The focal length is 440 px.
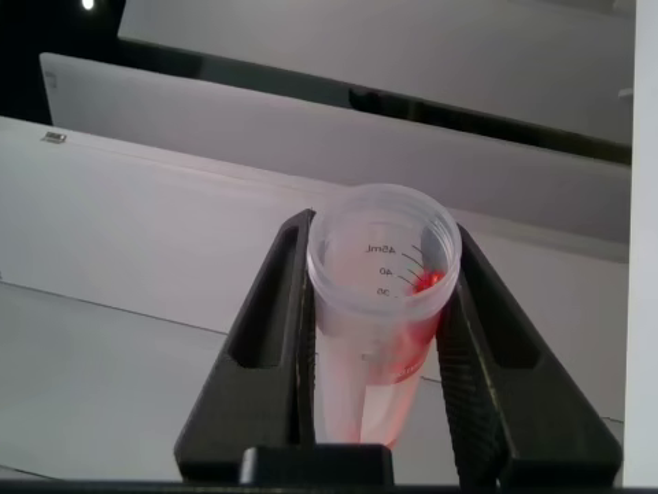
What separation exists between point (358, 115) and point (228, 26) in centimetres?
73.1

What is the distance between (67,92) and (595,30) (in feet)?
5.371

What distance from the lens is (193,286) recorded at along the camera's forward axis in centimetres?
105.2

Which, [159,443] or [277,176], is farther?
[159,443]

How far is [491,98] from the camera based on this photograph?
4.811ft

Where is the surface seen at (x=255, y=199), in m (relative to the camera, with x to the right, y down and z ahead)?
(-0.150, -0.097, 0.911)

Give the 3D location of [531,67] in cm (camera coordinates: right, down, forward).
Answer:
(67.2, -59.5, 146.6)

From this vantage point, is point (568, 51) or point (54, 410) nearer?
point (54, 410)

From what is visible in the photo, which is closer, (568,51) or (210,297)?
(210,297)

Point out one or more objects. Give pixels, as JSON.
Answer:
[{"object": "tube", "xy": [377, 323]}]

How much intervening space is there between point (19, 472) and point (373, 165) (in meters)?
1.117

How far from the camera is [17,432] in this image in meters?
1.050

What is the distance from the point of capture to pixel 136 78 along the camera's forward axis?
1.114 metres

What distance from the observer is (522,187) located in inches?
42.85

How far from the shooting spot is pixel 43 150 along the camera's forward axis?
92.0 cm

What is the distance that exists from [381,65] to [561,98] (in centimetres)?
60.5

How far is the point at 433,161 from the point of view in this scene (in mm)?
1093

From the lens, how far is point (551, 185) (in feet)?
3.538
